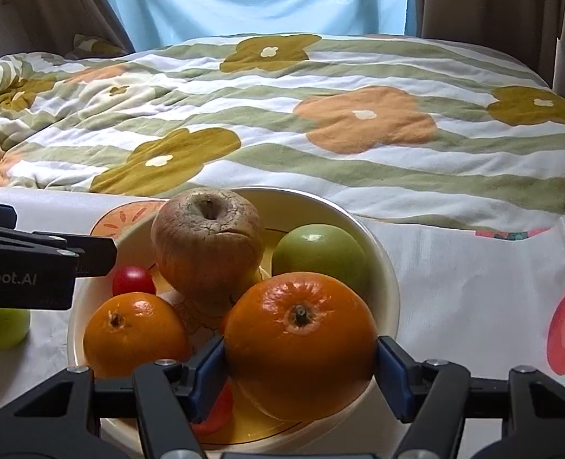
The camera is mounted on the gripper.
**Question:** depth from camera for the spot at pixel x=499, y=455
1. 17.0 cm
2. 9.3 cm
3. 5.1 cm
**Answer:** 3

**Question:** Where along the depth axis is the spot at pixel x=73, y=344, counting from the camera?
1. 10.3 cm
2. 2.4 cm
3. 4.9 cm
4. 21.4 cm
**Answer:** 4

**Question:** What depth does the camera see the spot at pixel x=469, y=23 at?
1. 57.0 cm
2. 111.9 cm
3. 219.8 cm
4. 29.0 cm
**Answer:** 2

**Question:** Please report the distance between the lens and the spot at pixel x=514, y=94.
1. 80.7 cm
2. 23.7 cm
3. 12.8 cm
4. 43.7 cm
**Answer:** 1

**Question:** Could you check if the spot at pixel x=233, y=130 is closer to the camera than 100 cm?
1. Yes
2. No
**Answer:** 1

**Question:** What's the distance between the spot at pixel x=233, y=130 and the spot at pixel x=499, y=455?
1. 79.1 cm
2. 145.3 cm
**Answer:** 1

